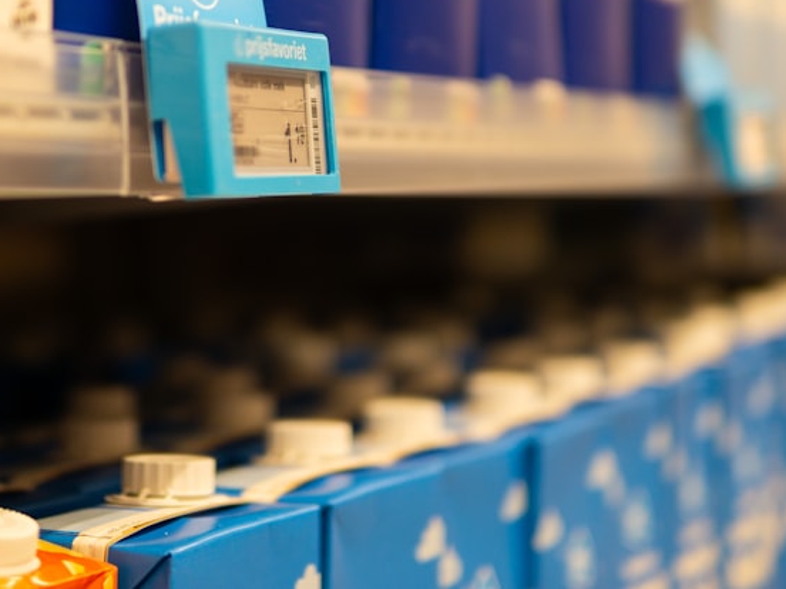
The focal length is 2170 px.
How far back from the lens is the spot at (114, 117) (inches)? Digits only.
23.9

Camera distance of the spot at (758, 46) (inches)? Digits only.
46.1

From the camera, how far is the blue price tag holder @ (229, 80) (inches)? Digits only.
24.3

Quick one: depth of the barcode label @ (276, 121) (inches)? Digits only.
25.2

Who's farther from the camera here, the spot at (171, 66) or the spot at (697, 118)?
spot at (697, 118)

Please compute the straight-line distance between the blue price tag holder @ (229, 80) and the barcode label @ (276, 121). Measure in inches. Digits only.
1.1

